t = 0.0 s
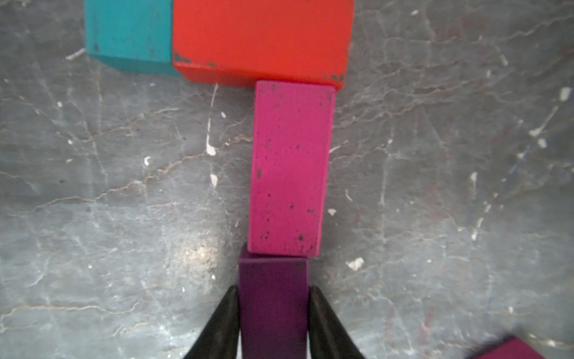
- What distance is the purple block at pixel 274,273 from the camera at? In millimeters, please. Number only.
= 80
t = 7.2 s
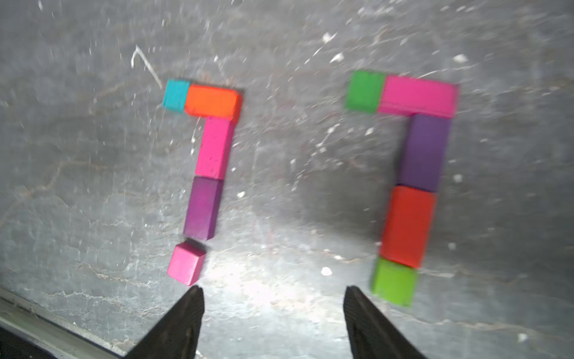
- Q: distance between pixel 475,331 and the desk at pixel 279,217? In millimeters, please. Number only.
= 188
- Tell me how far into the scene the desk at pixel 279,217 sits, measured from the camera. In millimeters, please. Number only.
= 209
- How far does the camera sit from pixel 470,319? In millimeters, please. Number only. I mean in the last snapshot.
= 170
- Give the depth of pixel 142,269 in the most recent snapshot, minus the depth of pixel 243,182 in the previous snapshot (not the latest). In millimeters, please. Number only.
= 146
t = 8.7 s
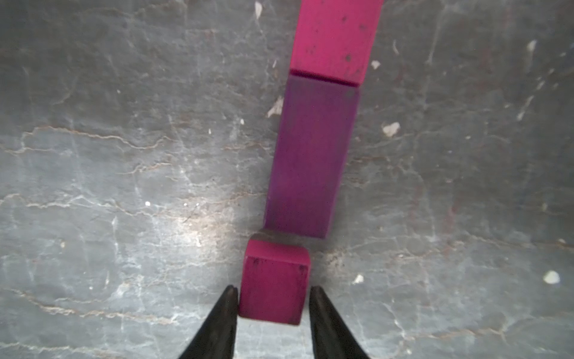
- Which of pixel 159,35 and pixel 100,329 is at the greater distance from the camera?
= pixel 100,329
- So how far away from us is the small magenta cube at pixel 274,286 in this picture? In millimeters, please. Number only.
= 88
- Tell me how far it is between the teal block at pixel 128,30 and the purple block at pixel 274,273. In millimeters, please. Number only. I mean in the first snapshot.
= 95
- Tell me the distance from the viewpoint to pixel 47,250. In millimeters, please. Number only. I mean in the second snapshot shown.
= 265
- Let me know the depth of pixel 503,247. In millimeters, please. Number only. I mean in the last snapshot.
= 101
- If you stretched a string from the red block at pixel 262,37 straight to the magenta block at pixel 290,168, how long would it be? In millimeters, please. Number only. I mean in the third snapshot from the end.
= 42
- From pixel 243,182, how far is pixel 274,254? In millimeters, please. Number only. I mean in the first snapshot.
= 31
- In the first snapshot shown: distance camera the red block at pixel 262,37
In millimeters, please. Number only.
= 66
